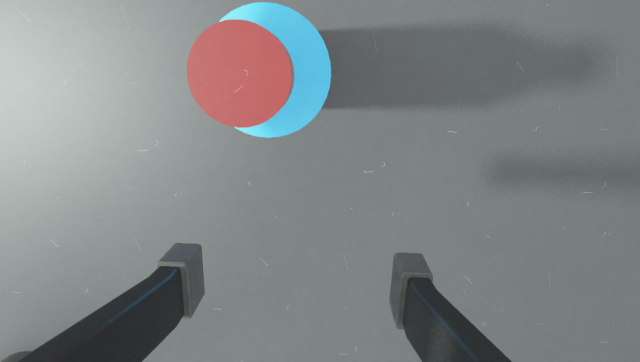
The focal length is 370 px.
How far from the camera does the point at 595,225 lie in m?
0.310

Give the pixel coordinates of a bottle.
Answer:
(260, 70)

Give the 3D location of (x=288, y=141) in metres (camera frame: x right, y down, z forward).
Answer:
(-0.025, -0.031, 0.291)

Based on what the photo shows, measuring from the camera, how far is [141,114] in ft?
0.935

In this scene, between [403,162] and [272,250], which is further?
[272,250]

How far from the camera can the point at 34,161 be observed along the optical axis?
0.296 metres

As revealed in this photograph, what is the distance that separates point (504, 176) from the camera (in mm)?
298

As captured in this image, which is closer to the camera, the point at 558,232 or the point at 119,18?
the point at 119,18

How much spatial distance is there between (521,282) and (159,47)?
0.357 meters

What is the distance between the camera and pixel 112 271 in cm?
32.6

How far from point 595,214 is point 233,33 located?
335 millimetres

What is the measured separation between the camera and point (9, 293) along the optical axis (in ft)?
1.093

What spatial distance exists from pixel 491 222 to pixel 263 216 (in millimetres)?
193

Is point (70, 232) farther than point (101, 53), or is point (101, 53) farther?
point (70, 232)

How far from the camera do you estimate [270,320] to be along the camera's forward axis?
34.0cm

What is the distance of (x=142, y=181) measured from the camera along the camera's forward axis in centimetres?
30.1

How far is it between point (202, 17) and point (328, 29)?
91 millimetres

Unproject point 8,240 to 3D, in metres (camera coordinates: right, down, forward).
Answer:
(-0.270, 0.052, 0.317)
